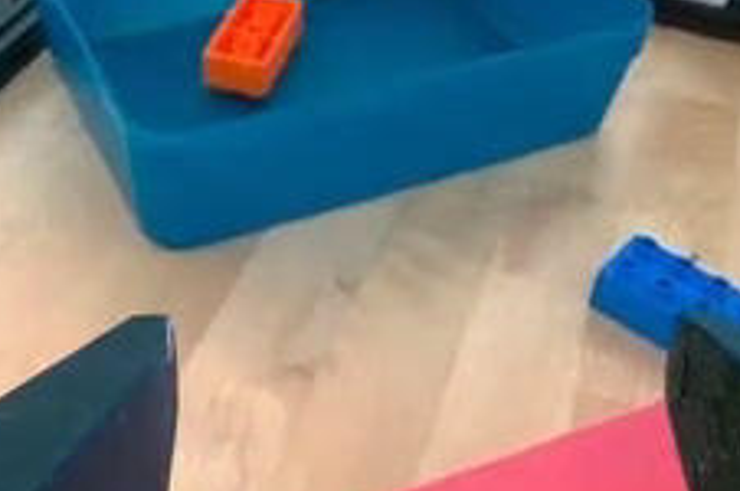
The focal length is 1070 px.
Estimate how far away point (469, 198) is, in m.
0.479
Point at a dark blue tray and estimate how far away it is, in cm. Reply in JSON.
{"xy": [348, 119], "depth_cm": 42.8}
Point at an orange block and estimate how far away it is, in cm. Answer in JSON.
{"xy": [253, 40], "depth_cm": 51.8}
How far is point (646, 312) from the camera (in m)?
0.413
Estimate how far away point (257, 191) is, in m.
0.435
